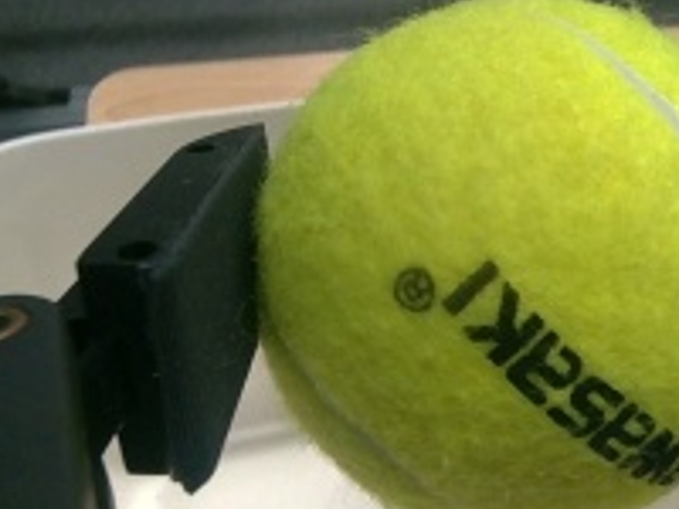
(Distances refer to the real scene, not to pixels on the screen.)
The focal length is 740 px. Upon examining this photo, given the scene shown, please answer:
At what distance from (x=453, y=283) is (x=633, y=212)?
0.070 ft

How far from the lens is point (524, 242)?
78 millimetres

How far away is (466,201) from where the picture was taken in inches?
3.16

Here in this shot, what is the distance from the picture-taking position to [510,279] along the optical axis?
7.9 cm

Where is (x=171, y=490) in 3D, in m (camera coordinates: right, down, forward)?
(-0.057, 0.083, 0.272)

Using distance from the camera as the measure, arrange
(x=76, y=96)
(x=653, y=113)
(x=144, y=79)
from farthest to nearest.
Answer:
1. (x=76, y=96)
2. (x=144, y=79)
3. (x=653, y=113)

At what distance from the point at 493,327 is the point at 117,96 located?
14.91 inches

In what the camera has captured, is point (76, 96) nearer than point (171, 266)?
No

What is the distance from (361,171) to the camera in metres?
0.09

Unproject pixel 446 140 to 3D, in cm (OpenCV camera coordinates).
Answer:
(1.2, -1.3, 8.2)

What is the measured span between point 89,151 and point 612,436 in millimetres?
140

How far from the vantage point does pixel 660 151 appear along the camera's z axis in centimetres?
7.7

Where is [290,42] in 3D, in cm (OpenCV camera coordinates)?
(-8.8, -40.8, 144.3)

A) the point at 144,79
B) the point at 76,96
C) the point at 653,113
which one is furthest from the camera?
the point at 76,96

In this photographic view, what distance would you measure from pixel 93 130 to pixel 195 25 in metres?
1.37

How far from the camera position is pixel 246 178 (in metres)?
0.10

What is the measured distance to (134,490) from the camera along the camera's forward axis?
0.27 m

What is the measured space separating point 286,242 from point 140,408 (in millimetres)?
25

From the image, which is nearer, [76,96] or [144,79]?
[144,79]

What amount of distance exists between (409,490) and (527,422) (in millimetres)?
22

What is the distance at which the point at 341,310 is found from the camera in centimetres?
9.0

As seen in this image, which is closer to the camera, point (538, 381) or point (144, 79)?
point (538, 381)

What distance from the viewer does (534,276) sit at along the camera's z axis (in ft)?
0.26
